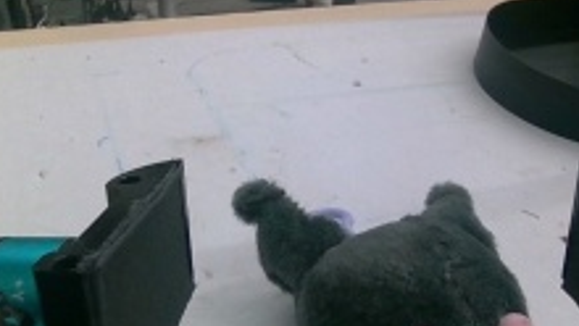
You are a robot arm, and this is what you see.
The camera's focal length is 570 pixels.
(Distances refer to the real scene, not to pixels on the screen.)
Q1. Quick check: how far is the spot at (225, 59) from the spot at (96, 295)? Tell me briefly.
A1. About 30.1 centimeters.

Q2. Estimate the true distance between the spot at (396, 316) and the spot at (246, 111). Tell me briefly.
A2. About 19.1 centimeters.

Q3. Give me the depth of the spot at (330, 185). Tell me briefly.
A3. Maybe 26.3 centimeters.

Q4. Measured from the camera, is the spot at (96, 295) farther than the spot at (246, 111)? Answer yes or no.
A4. No.

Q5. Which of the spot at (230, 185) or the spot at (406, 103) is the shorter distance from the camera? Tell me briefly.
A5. The spot at (230, 185), by the look of it.

